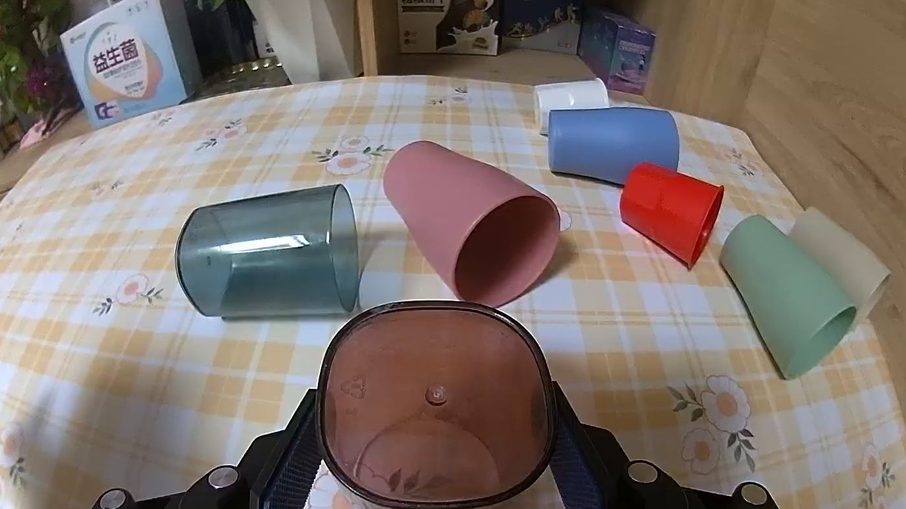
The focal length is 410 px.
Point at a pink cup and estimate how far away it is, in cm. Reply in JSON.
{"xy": [481, 208], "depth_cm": 18.2}
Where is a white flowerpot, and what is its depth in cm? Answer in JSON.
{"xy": [307, 19], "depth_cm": 40.7}
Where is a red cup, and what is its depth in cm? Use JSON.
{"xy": [674, 208], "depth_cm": 23.0}
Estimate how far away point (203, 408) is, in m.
0.19
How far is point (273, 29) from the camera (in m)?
0.42
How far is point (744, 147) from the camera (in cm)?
40.3
